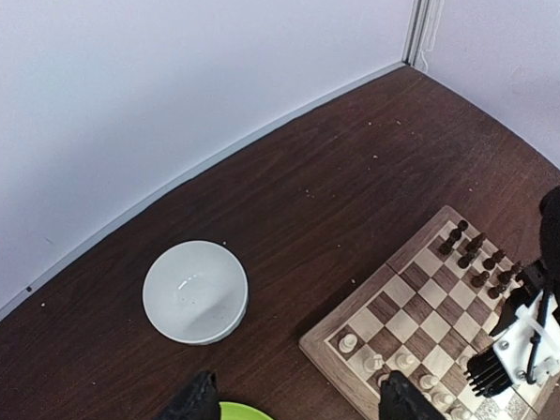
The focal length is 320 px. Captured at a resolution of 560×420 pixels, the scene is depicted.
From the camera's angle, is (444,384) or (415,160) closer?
(444,384)

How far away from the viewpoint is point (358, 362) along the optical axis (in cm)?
30.4

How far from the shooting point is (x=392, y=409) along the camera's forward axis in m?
0.075

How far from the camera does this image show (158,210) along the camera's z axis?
0.465 metres

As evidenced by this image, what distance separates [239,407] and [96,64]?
16.63 inches

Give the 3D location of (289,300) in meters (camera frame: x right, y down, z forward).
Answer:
(0.011, 0.110, 0.375)

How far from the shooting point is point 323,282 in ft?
1.266

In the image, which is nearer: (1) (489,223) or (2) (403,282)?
(2) (403,282)

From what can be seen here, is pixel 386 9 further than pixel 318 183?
Yes

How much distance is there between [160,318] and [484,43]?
806mm

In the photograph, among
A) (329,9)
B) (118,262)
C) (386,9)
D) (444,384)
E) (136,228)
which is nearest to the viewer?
(444,384)

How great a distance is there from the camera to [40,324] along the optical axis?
360 mm

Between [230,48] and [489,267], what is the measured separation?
474 millimetres

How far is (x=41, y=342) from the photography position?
0.345 meters

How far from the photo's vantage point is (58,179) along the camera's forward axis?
363mm

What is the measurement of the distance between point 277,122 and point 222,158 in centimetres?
12.7

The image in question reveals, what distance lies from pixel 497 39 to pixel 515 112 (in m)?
0.176

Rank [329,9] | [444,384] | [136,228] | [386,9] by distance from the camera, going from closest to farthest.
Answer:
[444,384], [136,228], [329,9], [386,9]

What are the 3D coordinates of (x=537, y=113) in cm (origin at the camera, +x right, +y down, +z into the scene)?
(57.2, -22.4, 52.1)

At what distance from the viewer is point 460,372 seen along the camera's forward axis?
283mm

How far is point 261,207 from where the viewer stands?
1.496 ft

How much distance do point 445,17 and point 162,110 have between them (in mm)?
662

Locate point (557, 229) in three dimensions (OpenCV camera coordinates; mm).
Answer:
(153, 9, 127)
